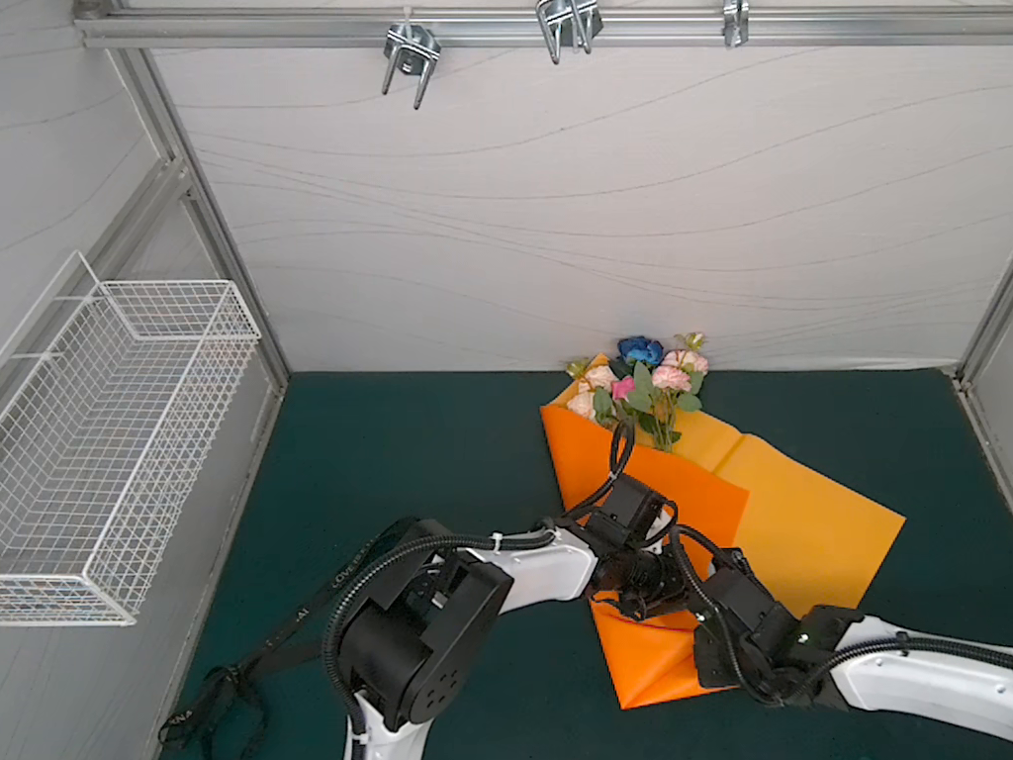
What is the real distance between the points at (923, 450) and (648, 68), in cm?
71.0
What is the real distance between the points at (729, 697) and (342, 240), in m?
0.825
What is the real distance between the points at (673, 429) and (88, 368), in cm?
76.3
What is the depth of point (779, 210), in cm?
104.0
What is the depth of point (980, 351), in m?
1.227
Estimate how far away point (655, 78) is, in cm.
89.8
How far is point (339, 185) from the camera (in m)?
0.998
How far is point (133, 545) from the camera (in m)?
0.604
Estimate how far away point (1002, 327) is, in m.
1.173
